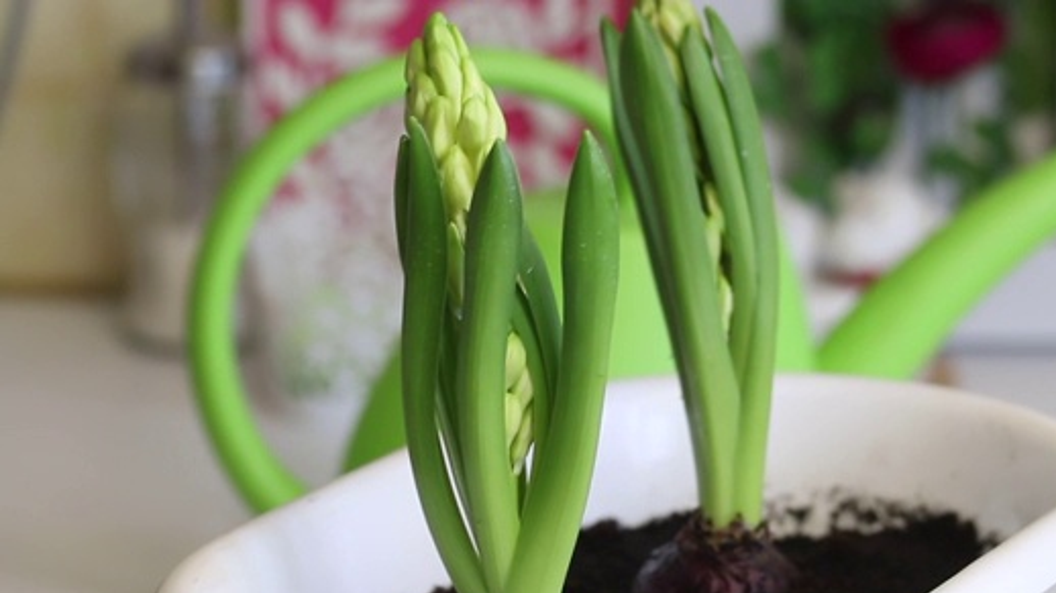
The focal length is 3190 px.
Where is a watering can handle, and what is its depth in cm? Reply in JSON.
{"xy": [255, 196], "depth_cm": 119.7}
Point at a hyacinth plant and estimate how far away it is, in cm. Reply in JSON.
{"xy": [500, 363], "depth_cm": 81.6}
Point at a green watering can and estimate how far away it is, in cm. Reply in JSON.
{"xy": [639, 318], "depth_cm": 116.4}
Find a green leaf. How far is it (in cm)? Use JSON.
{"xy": [425, 371], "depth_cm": 82.7}
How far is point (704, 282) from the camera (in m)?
0.919
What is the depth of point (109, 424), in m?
1.590
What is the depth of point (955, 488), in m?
1.021
